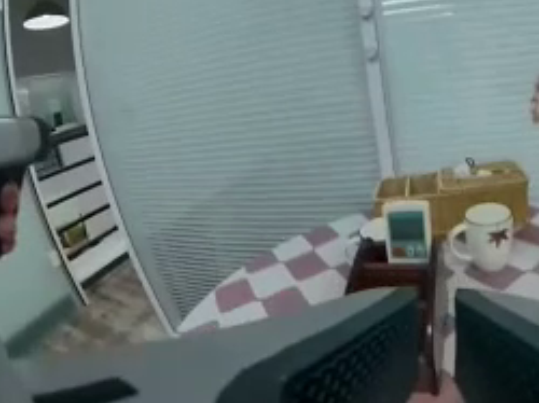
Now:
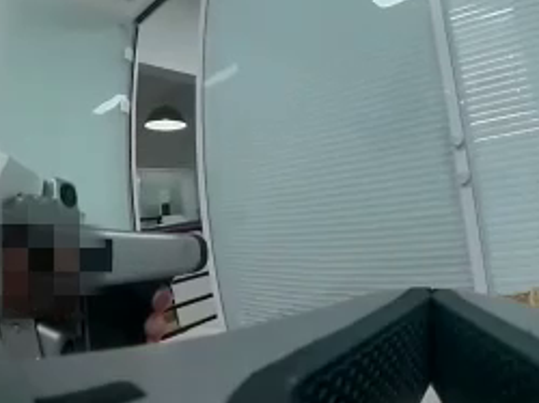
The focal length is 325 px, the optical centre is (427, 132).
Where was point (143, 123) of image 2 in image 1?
[20, 23]
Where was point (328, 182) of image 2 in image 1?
[220, 68]
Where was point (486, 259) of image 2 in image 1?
[390, 149]
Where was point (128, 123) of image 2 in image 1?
[2, 24]
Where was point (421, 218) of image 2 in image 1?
[323, 106]
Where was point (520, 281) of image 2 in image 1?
[425, 171]
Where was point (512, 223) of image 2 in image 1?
[418, 112]
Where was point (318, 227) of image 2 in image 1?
[210, 119]
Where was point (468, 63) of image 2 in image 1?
out of view
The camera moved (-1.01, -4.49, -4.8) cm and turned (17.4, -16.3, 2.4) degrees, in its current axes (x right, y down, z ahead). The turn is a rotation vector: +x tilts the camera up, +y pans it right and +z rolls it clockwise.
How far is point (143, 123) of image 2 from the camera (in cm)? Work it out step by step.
In image 1: (20, 23)
Lens distortion: too large to triangulate
Depth by eye ≈ 243.5 cm
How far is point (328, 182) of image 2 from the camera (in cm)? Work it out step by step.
In image 1: (220, 68)
Lens distortion: too large to triangulate
Depth by eye ≈ 96.0 cm
